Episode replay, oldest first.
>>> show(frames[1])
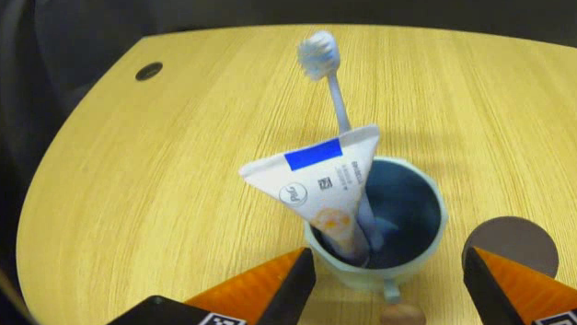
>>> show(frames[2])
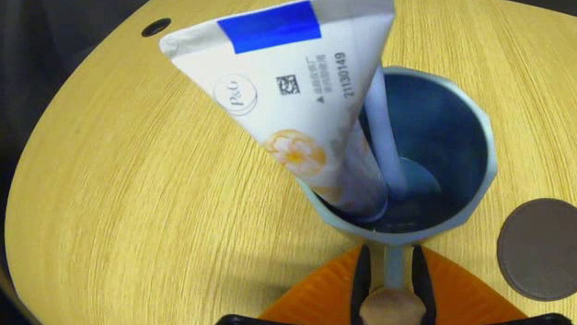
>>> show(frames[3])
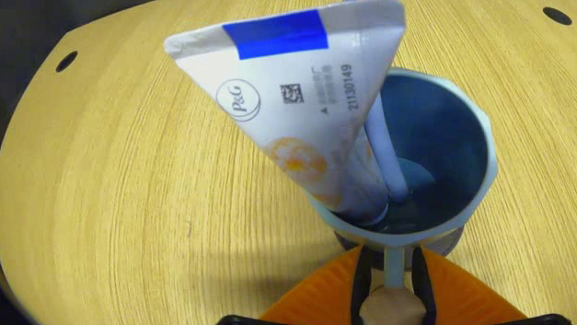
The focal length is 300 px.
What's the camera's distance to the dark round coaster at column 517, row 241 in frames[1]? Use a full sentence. Seen from the camera, the dark round coaster at column 517, row 241 in frames[1] lies at a depth of 20.7 centimetres.
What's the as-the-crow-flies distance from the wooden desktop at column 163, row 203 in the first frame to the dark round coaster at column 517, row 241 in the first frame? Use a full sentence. The wooden desktop at column 163, row 203 in the first frame and the dark round coaster at column 517, row 241 in the first frame sit about 38.1 centimetres from each other.
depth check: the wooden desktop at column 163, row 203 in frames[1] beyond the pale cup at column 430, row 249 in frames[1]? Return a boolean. true
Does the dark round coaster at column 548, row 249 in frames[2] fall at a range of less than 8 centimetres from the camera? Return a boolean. false
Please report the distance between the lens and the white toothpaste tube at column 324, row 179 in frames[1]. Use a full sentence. The camera is separated from the white toothpaste tube at column 324, row 179 in frames[1] by 11.5 centimetres.
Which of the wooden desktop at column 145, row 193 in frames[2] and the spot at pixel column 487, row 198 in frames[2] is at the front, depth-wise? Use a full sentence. Comparing how far the wooden desktop at column 145, row 193 in frames[2] and the spot at pixel column 487, row 198 in frames[2] are from the camera, the nearer is the spot at pixel column 487, row 198 in frames[2].
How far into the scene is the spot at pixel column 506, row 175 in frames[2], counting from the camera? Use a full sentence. Relative to the camera, the spot at pixel column 506, row 175 in frames[2] sits at a depth of 22.1 centimetres.
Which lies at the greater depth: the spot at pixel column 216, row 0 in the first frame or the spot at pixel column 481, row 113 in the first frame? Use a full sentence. As for the spot at pixel column 216, row 0 in the first frame and the spot at pixel column 481, row 113 in the first frame, the farther away is the spot at pixel column 216, row 0 in the first frame.
